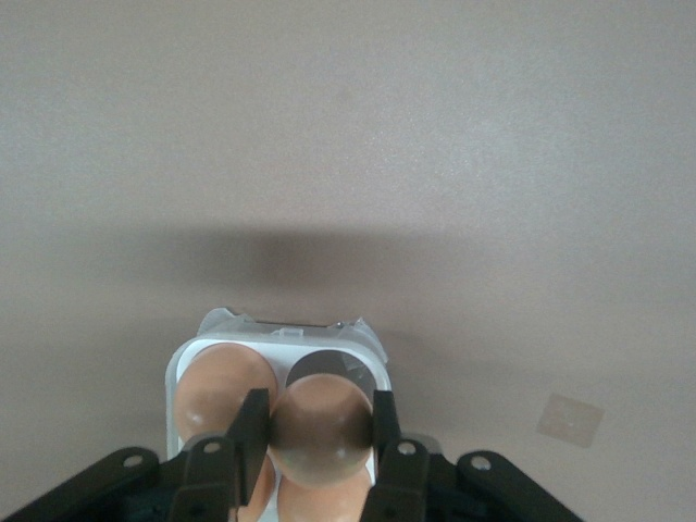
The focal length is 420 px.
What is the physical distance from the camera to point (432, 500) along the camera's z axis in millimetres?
104

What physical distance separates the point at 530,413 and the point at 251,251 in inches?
6.57

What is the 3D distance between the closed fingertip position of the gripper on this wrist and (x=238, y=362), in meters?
0.044

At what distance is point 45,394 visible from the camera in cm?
23.0

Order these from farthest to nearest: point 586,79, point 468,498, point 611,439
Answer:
point 611,439
point 586,79
point 468,498

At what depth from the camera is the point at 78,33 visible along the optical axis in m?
0.203

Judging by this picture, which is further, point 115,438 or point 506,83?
point 115,438

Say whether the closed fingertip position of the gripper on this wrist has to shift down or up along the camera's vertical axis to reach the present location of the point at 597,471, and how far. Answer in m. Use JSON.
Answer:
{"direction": "down", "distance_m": 0.051}

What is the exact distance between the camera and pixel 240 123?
0.673ft

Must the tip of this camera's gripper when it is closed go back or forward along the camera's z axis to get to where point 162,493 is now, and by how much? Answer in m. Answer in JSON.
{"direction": "back", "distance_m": 0.058}

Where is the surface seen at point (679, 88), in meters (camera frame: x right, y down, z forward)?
(0.152, -0.081, 0.194)

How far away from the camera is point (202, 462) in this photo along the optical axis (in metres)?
0.111

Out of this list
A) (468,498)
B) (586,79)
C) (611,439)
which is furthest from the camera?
(611,439)

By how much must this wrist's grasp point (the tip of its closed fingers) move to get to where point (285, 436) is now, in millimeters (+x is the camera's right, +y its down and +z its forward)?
(-11, 0, -21)

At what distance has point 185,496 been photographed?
0.091 m

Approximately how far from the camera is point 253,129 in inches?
8.08

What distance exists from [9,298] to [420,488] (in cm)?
23.9

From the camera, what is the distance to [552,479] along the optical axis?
0.731ft

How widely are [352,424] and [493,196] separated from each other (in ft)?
0.416

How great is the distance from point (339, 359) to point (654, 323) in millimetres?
159

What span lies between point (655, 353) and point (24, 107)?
13.44 inches

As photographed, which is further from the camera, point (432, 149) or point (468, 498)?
point (432, 149)

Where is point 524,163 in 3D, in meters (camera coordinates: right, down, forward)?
(0.084, -0.048, 0.201)

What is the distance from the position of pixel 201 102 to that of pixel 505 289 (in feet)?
0.578

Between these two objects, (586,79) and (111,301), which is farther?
(111,301)

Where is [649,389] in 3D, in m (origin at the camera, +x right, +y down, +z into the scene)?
(0.153, 0.065, 0.214)

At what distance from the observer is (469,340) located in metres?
0.215
